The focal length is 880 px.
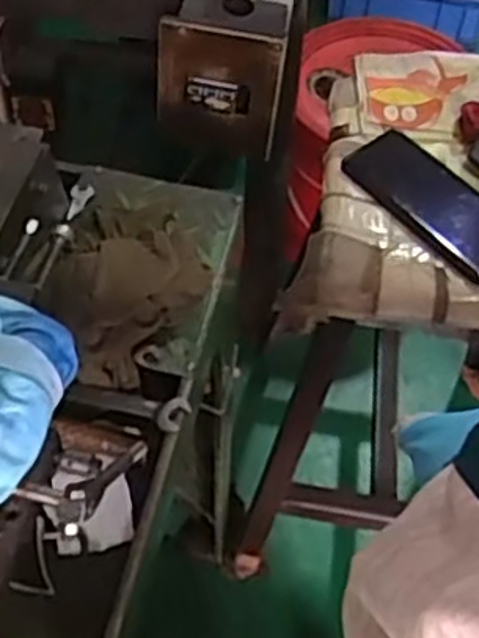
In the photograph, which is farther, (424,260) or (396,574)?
(424,260)

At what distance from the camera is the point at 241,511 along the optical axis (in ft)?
4.36

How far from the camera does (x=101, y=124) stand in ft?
3.54

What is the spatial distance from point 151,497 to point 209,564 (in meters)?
0.70

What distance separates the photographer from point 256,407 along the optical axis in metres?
1.42

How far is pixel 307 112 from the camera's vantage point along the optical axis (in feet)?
4.38

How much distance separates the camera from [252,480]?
4.488ft

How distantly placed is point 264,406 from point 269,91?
629 mm

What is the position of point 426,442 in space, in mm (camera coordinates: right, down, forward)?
(129, 81, 651)

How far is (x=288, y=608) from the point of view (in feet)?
4.18

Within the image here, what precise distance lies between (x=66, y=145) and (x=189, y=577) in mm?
600

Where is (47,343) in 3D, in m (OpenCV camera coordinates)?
(-0.094, 0.011, 0.434)

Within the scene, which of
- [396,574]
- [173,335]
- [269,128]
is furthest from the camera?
[269,128]

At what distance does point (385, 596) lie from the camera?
0.42m

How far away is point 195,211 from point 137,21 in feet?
1.08

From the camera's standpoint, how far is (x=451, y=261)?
0.73m

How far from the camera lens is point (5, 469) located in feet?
1.31

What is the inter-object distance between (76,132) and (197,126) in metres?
0.19

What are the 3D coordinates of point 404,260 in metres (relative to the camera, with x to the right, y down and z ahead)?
(0.134, -0.050, 0.732)

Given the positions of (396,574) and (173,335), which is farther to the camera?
(173,335)

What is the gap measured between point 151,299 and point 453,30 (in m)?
1.47

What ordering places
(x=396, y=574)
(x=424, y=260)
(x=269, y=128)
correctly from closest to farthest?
(x=396, y=574)
(x=424, y=260)
(x=269, y=128)
